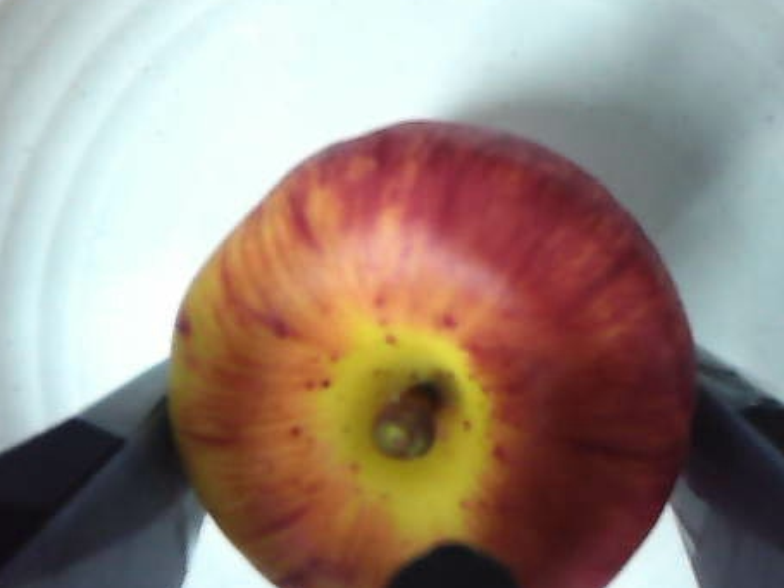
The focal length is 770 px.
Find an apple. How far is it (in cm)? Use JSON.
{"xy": [433, 349], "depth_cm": 8.5}
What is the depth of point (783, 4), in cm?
12.8
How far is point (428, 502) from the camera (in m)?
0.087
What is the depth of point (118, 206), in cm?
15.4
